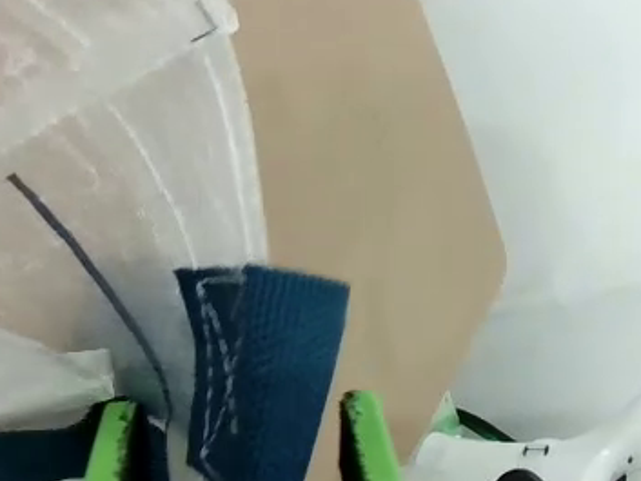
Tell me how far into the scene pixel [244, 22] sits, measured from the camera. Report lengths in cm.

About 47.1 cm

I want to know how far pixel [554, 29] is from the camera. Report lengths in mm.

About 1104 mm

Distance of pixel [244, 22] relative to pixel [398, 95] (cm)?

About 22.2 cm

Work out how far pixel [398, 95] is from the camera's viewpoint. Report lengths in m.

About 0.646 m

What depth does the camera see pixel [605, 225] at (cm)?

About 118.5 cm

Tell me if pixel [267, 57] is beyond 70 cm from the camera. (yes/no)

No

